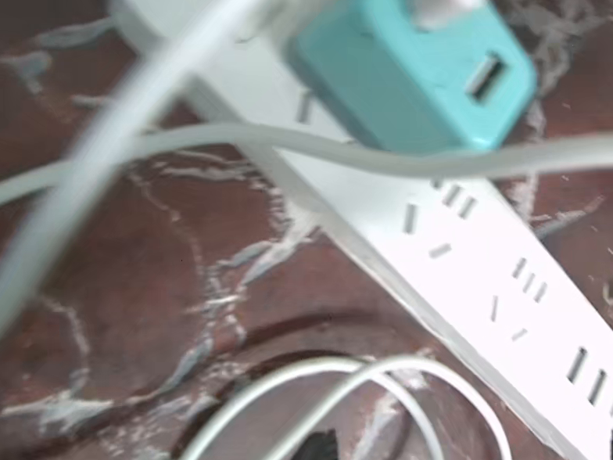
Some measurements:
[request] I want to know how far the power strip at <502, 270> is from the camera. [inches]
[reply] 6.3 in.
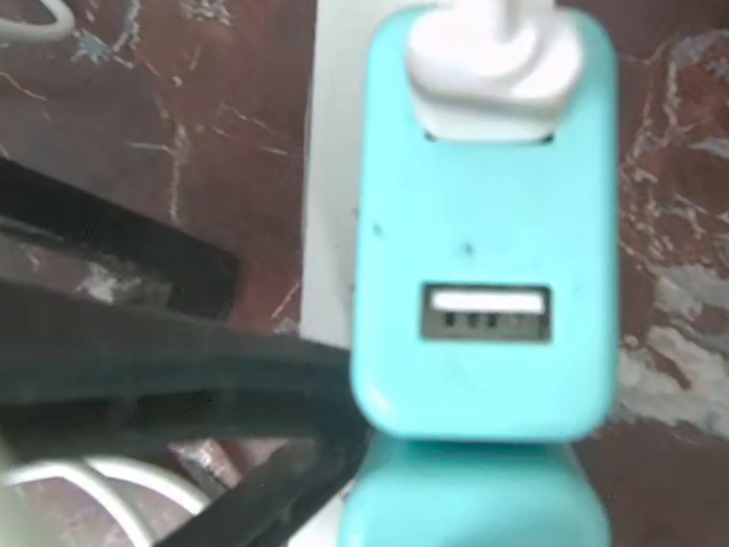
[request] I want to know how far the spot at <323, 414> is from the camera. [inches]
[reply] 4.0 in.
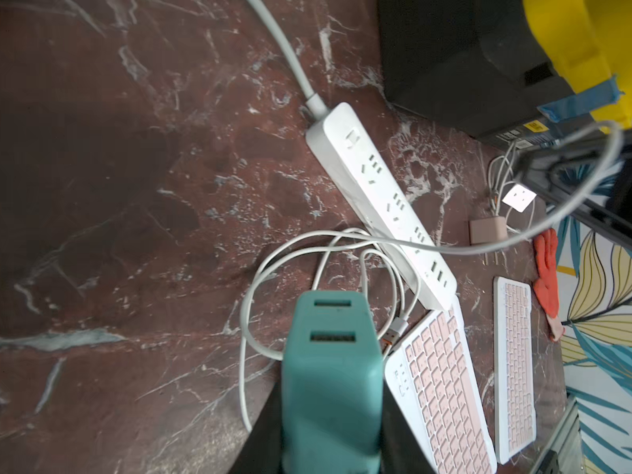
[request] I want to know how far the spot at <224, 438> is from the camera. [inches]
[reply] 6.6 in.
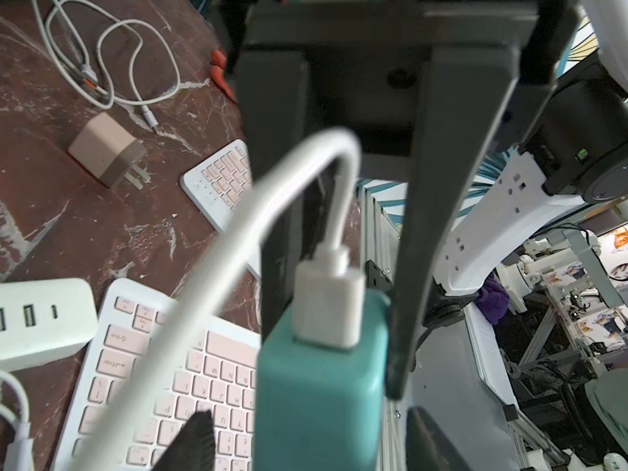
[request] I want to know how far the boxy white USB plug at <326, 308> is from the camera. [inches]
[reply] 3.0 in.
